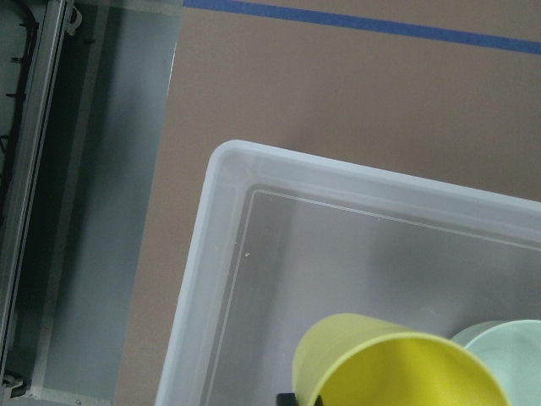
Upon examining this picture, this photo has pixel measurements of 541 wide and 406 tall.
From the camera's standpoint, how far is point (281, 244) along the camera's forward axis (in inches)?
10.12

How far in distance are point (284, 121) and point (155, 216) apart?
10.8 cm

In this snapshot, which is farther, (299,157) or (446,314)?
(446,314)

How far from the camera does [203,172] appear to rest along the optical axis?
0.263 meters

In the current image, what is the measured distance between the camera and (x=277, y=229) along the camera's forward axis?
0.843 ft

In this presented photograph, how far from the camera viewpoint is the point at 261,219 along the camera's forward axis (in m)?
0.257

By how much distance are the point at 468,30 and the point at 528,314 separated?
18.5cm

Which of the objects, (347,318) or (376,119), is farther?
(376,119)

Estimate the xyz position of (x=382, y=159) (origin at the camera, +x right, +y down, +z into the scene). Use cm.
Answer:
(7.2, -3.0, 25.5)

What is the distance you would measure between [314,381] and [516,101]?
21.5cm

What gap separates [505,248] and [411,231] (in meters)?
0.060

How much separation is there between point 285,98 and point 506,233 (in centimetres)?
16.6

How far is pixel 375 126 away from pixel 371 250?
81 mm

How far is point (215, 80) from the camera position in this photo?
26.0 cm

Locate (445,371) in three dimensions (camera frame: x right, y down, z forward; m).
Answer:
(0.092, 0.088, 0.206)

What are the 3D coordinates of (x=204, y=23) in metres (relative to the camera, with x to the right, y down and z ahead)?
(-0.043, -0.120, 0.259)

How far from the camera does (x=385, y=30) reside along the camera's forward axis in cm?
25.4

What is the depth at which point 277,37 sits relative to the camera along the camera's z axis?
25.7 centimetres

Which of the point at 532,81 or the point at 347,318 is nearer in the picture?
the point at 347,318

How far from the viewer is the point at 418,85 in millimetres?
253

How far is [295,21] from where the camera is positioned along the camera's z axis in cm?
25.6
